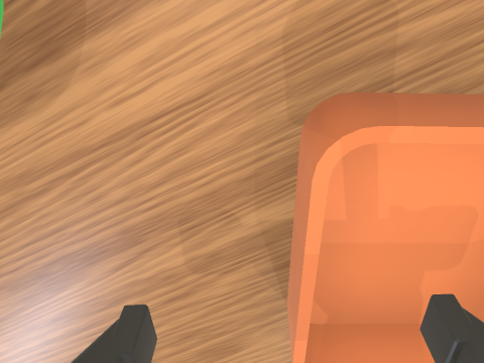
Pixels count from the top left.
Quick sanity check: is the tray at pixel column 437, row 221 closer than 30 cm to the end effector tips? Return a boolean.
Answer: true
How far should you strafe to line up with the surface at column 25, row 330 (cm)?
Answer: left 15.2 cm
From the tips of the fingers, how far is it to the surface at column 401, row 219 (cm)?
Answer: 9.7 cm
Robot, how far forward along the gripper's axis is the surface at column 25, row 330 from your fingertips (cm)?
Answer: 7.4 cm
